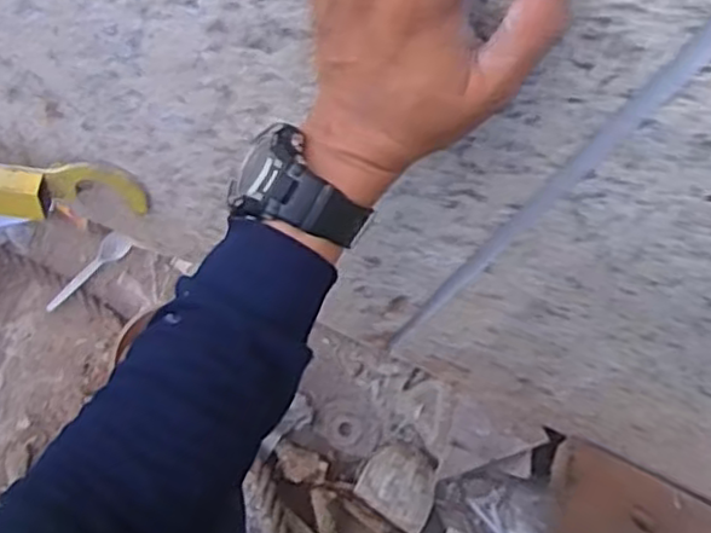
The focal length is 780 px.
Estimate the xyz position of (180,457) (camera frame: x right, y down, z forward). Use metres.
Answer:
(-0.083, 0.092, 0.366)

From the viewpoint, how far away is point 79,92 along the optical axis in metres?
0.582

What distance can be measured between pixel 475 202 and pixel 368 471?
0.433 metres

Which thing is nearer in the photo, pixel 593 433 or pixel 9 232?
pixel 593 433

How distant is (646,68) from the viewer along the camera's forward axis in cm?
38.9

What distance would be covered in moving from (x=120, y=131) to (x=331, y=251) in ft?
0.960

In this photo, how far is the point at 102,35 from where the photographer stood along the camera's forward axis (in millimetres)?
501

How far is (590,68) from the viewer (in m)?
0.398

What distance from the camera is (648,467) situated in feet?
2.767

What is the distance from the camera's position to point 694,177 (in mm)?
446

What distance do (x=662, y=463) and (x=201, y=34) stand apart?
1.988 feet

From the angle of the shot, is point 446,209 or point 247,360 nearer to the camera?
point 247,360

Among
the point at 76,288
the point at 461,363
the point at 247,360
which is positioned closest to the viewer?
the point at 247,360

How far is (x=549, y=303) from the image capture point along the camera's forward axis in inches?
24.38

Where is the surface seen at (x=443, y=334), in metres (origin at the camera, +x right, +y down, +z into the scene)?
(0.071, 0.061, 0.745)

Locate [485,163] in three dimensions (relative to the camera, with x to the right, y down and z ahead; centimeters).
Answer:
(6.9, -5.9, 49.0)

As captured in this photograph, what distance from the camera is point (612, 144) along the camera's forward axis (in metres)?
0.443

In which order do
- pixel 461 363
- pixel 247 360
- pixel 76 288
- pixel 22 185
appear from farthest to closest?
1. pixel 76 288
2. pixel 461 363
3. pixel 22 185
4. pixel 247 360

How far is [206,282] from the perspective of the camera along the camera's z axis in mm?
397

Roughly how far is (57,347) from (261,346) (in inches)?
22.74

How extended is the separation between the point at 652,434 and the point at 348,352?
0.312 m

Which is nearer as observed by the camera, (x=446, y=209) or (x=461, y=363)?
(x=446, y=209)

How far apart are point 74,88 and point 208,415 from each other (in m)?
0.329
